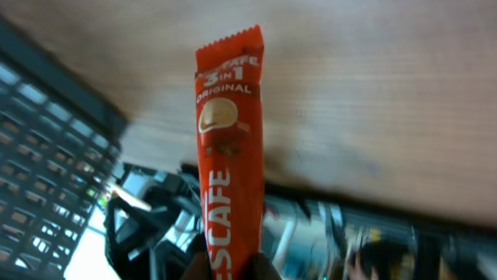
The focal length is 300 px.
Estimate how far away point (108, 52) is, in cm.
31.3
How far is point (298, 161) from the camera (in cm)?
35.2
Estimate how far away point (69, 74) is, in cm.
40.4
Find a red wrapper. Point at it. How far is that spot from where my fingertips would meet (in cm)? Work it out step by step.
Where the fingertips would meet: at (233, 267), depth ~ 9.5 cm
Red wrapper: at (229, 58), depth ~ 10.6 cm
Forward = object depth - fingertip depth = 10.6 - 9.5 = 1.1 cm
Right of the fingertips ~ -0.1 cm
Down from the fingertips ~ -6.9 cm
Straight-line distance = sqrt(forward**2 + right**2 + down**2) = sqrt(1.1**2 + (-0.1)**2 + (-6.9)**2) = 7.0 cm
